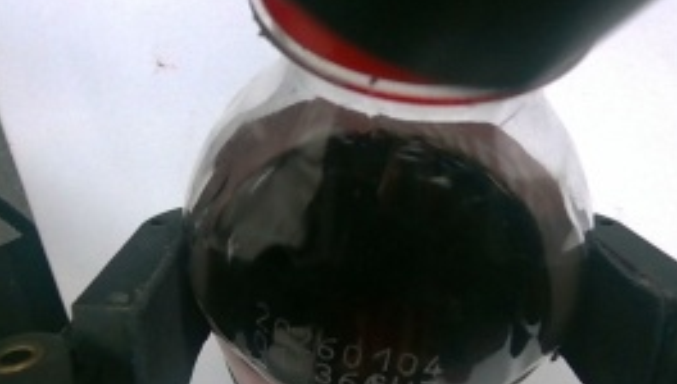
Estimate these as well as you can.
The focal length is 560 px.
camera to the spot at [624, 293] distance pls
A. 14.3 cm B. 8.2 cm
B. 8.2 cm
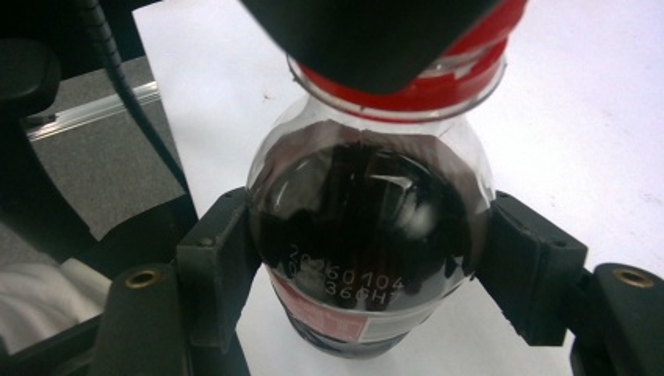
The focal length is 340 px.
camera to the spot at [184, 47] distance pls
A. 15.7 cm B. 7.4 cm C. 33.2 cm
C. 33.2 cm
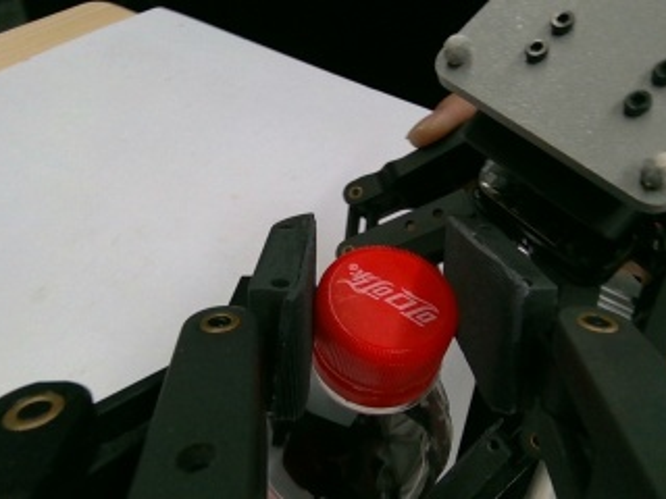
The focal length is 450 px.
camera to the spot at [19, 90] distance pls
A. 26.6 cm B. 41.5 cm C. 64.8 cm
B. 41.5 cm
